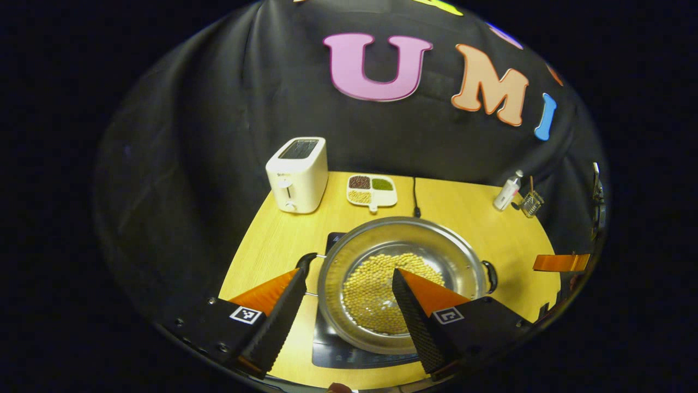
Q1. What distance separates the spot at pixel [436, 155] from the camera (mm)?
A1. 544

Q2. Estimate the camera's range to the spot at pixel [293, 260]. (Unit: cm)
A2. 35.3

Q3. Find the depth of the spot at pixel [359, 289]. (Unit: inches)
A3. 10.3

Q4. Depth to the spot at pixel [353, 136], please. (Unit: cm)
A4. 53.6

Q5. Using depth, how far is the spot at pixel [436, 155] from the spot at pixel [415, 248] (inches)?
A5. 16.0

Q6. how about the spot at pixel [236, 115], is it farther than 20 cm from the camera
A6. Yes

